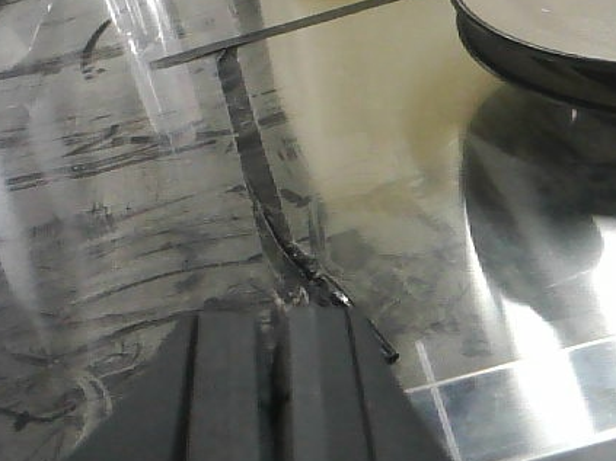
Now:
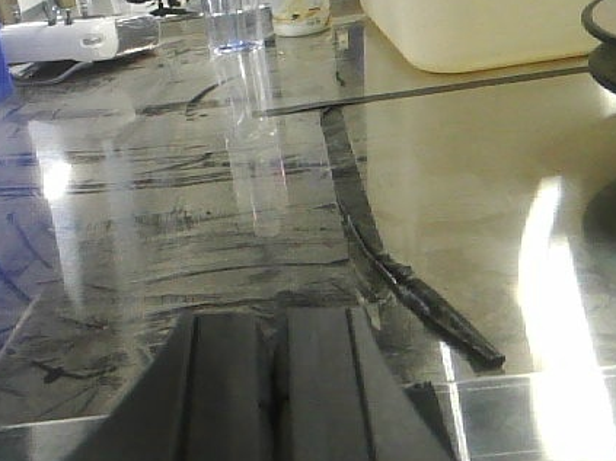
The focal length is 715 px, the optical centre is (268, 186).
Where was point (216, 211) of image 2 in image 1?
[135, 205]
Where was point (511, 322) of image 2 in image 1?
[403, 310]
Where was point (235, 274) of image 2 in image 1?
[163, 282]
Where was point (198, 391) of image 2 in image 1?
on the gripper
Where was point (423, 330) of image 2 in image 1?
hidden
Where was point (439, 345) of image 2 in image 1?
hidden
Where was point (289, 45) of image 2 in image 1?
out of view
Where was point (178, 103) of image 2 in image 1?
[71, 54]
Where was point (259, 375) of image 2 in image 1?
on the gripper
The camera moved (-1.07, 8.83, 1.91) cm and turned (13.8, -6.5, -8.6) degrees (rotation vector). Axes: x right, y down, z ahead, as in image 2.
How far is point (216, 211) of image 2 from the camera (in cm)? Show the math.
Match in image 1: (135, 205)
Lens distortion: small
With the camera's turn undone = (135, 205) rotated by (-13.8, 6.5, 8.6) degrees = (200, 365)
Parallax in y = 365 - 211 = 154 px
Pixels from centre = 365 - 186 = 179 px
Depth = (focal length * move down - pixels from centre * move ahead) / parallax = (715 * 8.83 - 179 * 1.91) / 154 = (6313.45 - 341.89) / 154 = 5971.56 / 154 = 38.8 cm
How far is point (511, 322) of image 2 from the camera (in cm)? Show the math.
Match in image 1: (403, 310)
Lens distortion: small
With the camera's turn undone = (403, 310) rotated by (-13.8, 6.5, 8.6) degrees = (467, 533)
Parallax in y = 533 - 322 = 211 px
Pixels from centre = 533 - 186 = 347 px
Depth = (focal length * move down - pixels from centre * move ahead) / parallax = (715 * 8.83 - 347 * 1.91) / 211 = (6313.45 - 662.77) / 211 = 5650.68 / 211 = 26.8 cm
